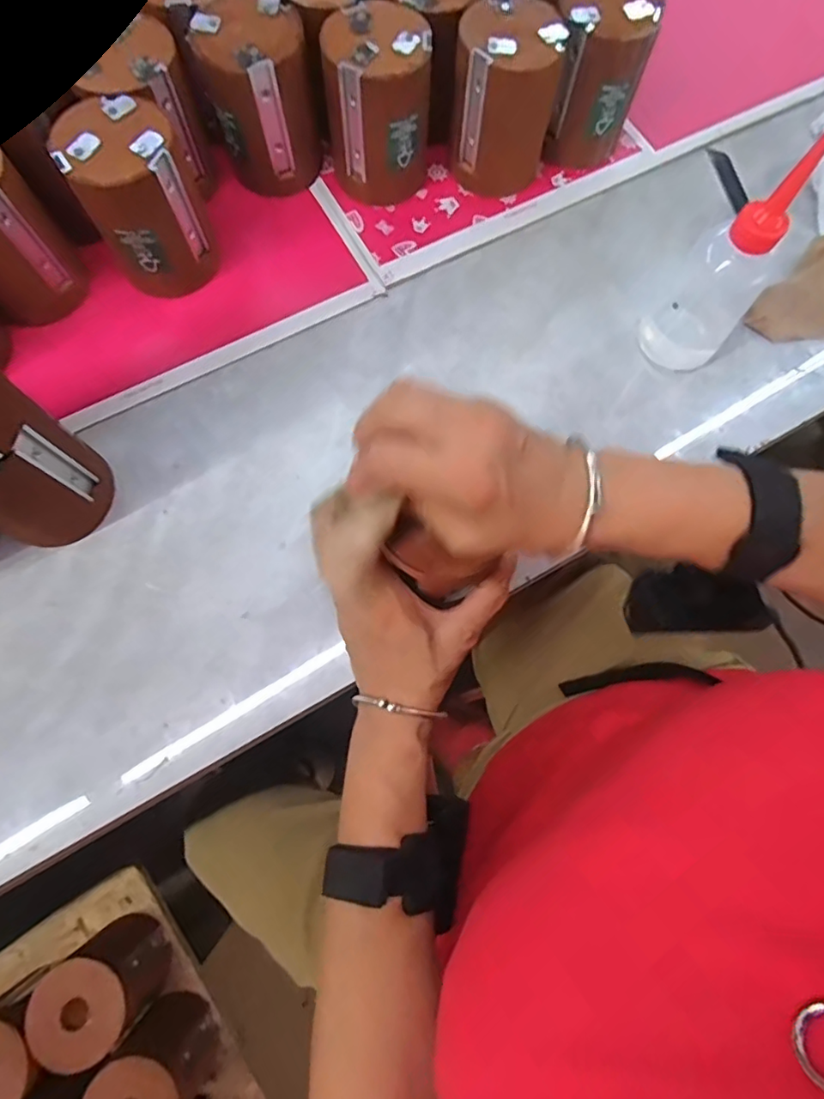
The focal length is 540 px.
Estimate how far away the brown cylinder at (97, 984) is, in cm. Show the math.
Edges: (32, 1057), (162, 927)
Real size ≈ 16.4 cm
Apparent size = √((162 - 32)² + (1057 - 927)²) = 184 px
Distance = focal length · real size / apparent size = 540 · 16.4 / 184 = 48.1 cm
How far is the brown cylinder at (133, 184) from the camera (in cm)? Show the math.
Edges: (84, 99), (203, 287)
Real size ≈ 16.3 cm
Apparent size = √((203 - 84)² + (287 - 99)²) = 222 px
Distance = focal length · real size / apparent size = 540 · 16.3 / 222 = 39.6 cm
